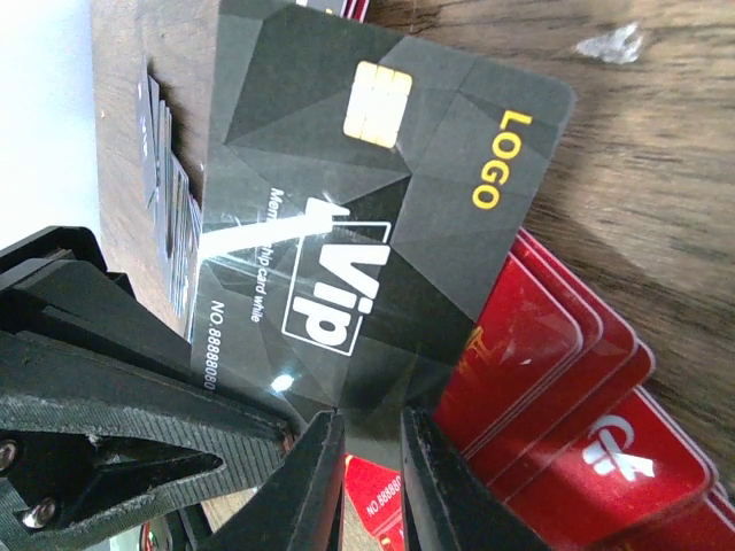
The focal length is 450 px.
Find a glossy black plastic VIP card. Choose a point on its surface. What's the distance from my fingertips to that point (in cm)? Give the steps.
Where the fingertips would meet: at (372, 437), depth ≈ 9.5 cm
Glossy black plastic VIP card: at (379, 160), depth ≈ 7.2 cm
Ahead = object depth - fingertip depth = 7.2 - 9.5 = -2.3 cm
Right of the fingertips ≈ 0.1 cm
Down from the fingertips ≈ -5.3 cm
Straight-line distance = sqrt(ahead^2 + right^2 + down^2) = sqrt((-2.3)^2 + 0.1^2 + (-5.3)^2) = 5.8 cm
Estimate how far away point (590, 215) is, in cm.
7.3
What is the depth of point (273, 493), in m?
0.061
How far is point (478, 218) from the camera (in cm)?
7.3
